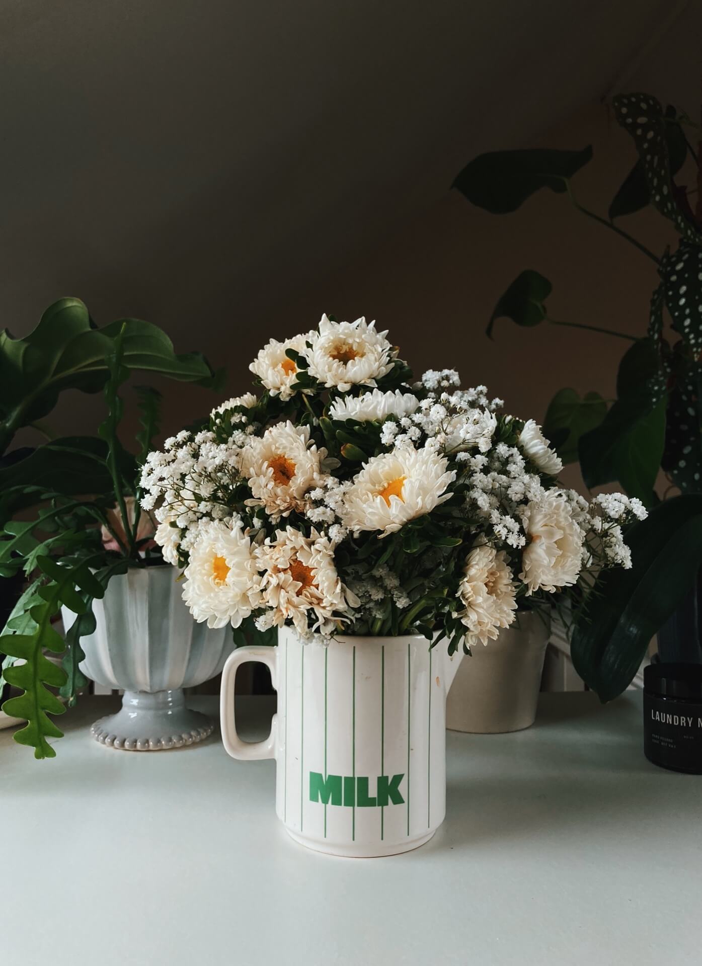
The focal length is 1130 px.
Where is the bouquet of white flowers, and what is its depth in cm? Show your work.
Position in the image: (373, 501)
Endpoints: (145, 471), (643, 517)
Size in pixels = sqrt((643 - 145)^2 + (517 - 471)^2) = 500 px
Actual size ≈ 33.4 cm
Distance = focal length * actual size / size in pixels = 1130 * 33.4 / 500 = 75.5 cm
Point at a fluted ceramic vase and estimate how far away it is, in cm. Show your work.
Position in the image: (151, 661)
Endpoints: (141, 568), (158, 749)
Size in pixels = sqrt((158 - 141)^2 + (749 - 568)^2) = 182 px
Actual size ≈ 15.7 cm
Distance = focal length * actual size / size in pixels = 1130 * 15.7 / 182 = 97.5 cm
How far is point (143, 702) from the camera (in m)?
1.000
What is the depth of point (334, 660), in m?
0.783
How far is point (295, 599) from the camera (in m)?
0.719
